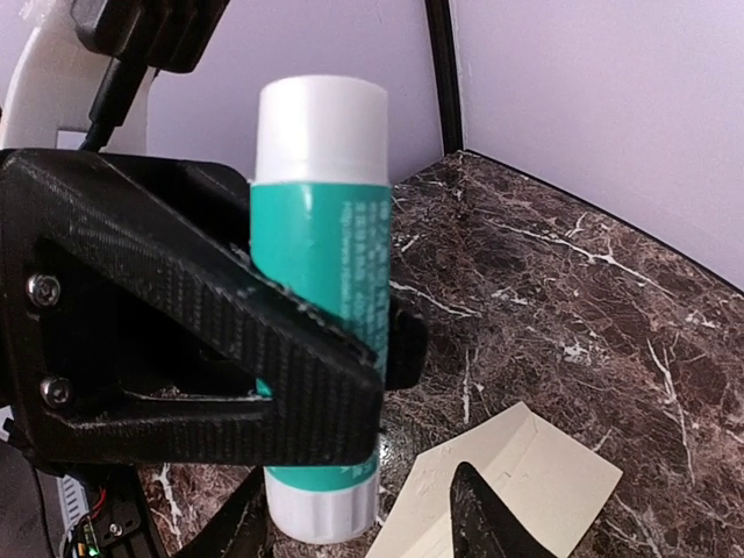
The envelope never gets reached by a sideways scan starting at the image centre if the scan goes which way, left or right? left
Starting at the cap seen at (321,122) and applying the offset to the envelope twice, on which side of the envelope do you land, right or left? right
Suppose a person claims the cap seen at (321,122) is farther from the lens than the envelope. Is that person right or wrong? wrong
Suppose someone stood far beyond both objects, looking straight back toward the camera. Which would be nearer to them, the envelope or the cap seen at (321,122)? the envelope
